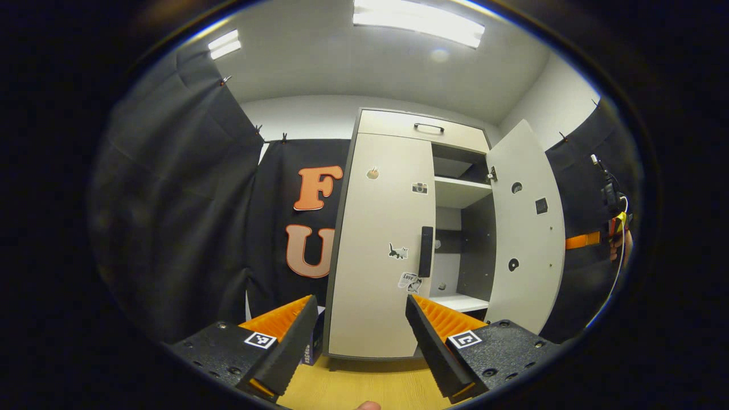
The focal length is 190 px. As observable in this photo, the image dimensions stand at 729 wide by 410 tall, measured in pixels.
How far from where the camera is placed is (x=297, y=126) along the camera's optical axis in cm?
167.1

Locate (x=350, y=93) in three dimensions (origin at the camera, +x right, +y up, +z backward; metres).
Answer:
(-0.140, 1.612, -1.832)

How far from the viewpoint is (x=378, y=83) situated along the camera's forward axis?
1.65 m

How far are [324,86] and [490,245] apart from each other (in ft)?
7.80

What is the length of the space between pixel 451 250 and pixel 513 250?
1.193ft

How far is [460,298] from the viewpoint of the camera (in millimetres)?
555

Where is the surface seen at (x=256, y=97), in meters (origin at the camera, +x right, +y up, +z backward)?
(-1.513, 1.790, -1.810)

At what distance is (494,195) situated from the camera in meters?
0.50

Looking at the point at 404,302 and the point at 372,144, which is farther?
the point at 372,144

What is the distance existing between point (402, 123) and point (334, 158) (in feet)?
1.93

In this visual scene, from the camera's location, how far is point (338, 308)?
41.4 centimetres

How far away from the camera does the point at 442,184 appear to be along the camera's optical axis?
1.800ft

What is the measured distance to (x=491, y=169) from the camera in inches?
20.33

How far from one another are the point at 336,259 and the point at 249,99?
286.4 centimetres

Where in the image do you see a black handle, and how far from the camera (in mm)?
(428, 128), 590 mm

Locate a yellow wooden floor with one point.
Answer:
(364, 384)

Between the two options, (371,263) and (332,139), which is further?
(332,139)

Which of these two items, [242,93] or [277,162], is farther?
[242,93]

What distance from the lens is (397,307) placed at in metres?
0.41
